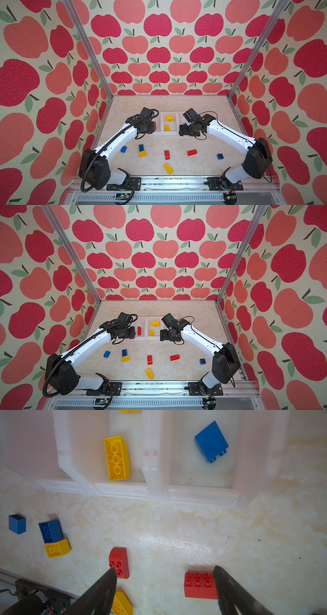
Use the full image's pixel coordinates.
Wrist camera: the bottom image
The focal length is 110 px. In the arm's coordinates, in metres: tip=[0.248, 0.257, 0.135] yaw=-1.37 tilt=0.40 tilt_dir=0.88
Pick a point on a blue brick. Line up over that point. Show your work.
Blue brick: pixel (211, 441)
Spot straight below the gripper: (180, 526)
Error right in the picture ≈ 0.044 m
Error up in the picture ≈ 0.126 m
Picture right, in the arm's axes = (cos(yaw), sin(yaw)) = (cos(-1.37), sin(-1.37)) = (0.199, -0.980)
Picture up, in the arm's axes = (-sin(yaw), cos(yaw)) = (0.980, 0.199)
Move = error right · picture right + error up · picture up = 0.044 · (0.199, -0.980) + 0.126 · (0.980, 0.199) = (0.132, -0.018) m
Goal = tip + move = (0.248, 0.257) + (0.132, -0.018) = (0.380, 0.239) m
Distance to move = √(0.132² + (-0.018)²) = 0.133 m
Lined up already (within 0.02 m)? 0.133 ≥ 0.02, so no
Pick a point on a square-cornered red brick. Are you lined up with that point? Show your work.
Square-cornered red brick: pixel (199, 584)
Spot straight below the gripper: (180, 526)
Error right in the picture ≈ 0.038 m
Error up in the picture ≈ -0.086 m
Picture right, in the arm's axes = (cos(yaw), sin(yaw)) = (cos(-1.37), sin(-1.37)) = (0.199, -0.980)
Picture up, in the arm's axes = (-sin(yaw), cos(yaw)) = (0.980, 0.199)
Move = error right · picture right + error up · picture up = 0.038 · (0.199, -0.980) + (-0.086) · (0.980, 0.199) = (-0.077, -0.054) m
Goal = tip + move = (0.248, 0.257) + (-0.077, -0.054) = (0.171, 0.203) m
Distance to move = √((-0.077)² + (-0.054)²) = 0.094 m
Lined up (within 0.02 m)? 0.094 ≥ 0.02, so no
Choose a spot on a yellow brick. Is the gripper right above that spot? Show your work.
Yellow brick: pixel (117, 458)
Spot straight below the gripper: (180, 526)
Error right in the picture ≈ -0.106 m
Error up in the picture ≈ 0.111 m
Picture right, in the arm's axes = (cos(yaw), sin(yaw)) = (cos(-1.37), sin(-1.37)) = (0.199, -0.980)
Picture up, in the arm's axes = (-sin(yaw), cos(yaw)) = (0.980, 0.199)
Move = error right · picture right + error up · picture up = -0.106 · (0.199, -0.980) + 0.111 · (0.980, 0.199) = (0.088, 0.126) m
Goal = tip + move = (0.248, 0.257) + (0.088, 0.126) = (0.336, 0.383) m
Distance to move = √(0.088² + 0.126²) = 0.154 m
Lined up (within 0.02 m)? 0.154 ≥ 0.02, so no
